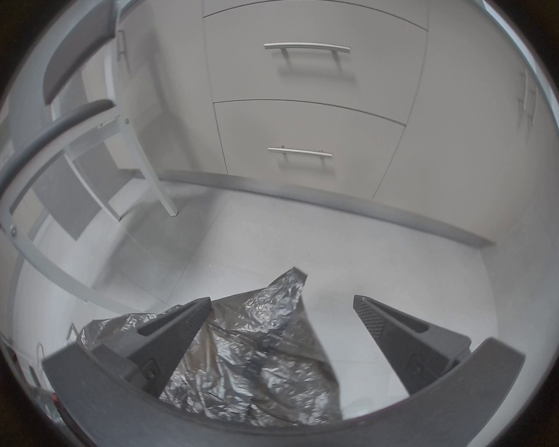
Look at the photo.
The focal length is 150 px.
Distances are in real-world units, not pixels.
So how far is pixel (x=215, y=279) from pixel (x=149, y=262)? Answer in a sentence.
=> It comes to 25 centimeters.
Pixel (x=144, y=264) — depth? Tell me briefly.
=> 37 centimeters, roughly.
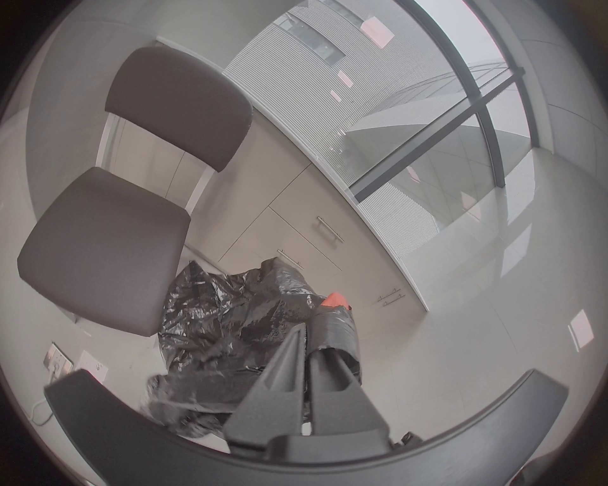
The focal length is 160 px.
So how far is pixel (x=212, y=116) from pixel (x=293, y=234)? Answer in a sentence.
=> It comes to 48 centimeters.
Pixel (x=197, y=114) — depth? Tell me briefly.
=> 27 centimeters, roughly.
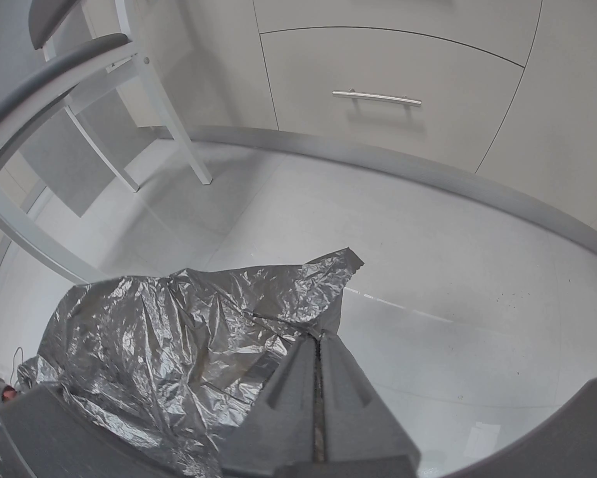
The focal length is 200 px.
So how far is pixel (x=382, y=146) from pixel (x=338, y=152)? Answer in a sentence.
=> It comes to 15 centimeters.
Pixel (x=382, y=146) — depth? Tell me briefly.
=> 37 centimeters, roughly.
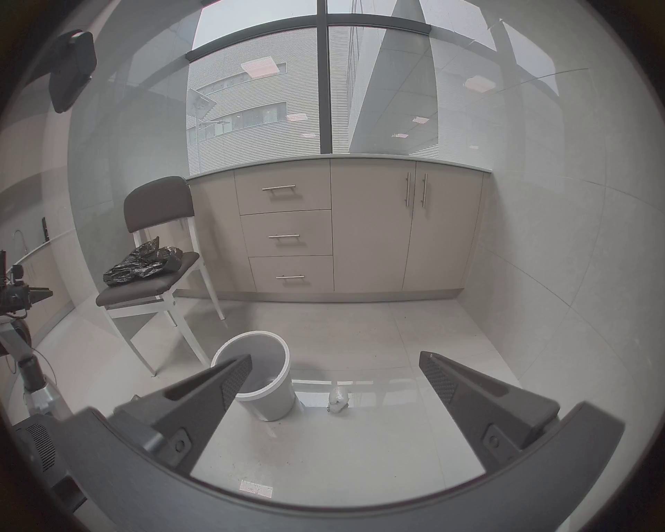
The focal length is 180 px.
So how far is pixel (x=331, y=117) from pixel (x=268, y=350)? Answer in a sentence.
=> It comes to 131 centimeters.
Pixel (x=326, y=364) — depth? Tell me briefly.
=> 69 centimeters, roughly.
